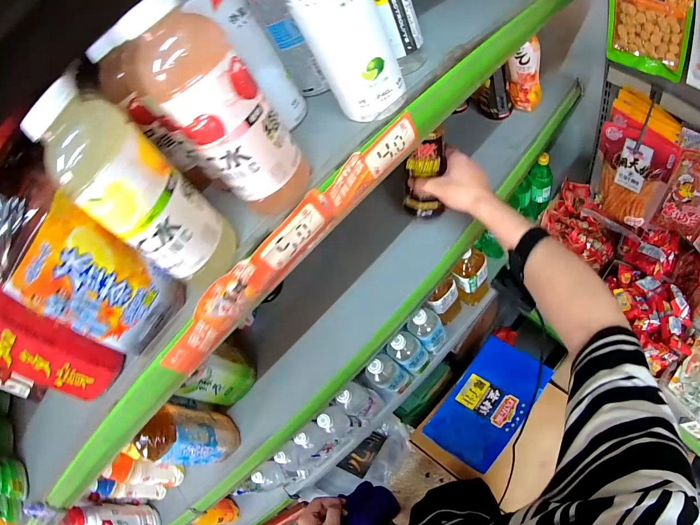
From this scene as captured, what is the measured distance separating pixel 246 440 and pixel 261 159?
0.456m

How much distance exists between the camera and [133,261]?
0.228 metres

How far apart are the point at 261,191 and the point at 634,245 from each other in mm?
876

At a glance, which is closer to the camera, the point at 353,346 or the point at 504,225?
the point at 504,225

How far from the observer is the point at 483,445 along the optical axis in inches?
25.77

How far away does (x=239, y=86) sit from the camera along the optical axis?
0.197 meters

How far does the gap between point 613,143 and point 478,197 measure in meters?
0.361

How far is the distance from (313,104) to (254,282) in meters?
0.218

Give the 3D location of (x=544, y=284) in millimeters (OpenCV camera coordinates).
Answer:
(211, 27, 339)

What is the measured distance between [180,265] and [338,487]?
985 millimetres

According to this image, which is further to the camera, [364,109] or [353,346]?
[353,346]

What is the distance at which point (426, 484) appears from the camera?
3.598ft

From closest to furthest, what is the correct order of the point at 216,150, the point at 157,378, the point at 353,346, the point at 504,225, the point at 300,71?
the point at 216,150
the point at 157,378
the point at 300,71
the point at 504,225
the point at 353,346

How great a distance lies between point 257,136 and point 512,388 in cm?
73.0

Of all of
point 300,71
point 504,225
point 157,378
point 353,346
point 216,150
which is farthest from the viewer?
point 353,346

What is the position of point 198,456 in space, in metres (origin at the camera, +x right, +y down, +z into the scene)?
(-0.225, 0.293, 0.425)

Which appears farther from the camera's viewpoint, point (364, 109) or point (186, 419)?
point (186, 419)

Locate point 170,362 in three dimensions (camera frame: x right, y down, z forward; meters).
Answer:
(-0.156, 0.089, 0.266)

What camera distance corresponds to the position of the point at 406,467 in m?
1.179

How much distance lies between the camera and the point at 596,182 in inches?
22.70

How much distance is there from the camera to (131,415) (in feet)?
0.866

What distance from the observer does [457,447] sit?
2.223 ft

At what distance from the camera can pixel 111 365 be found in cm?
25.4
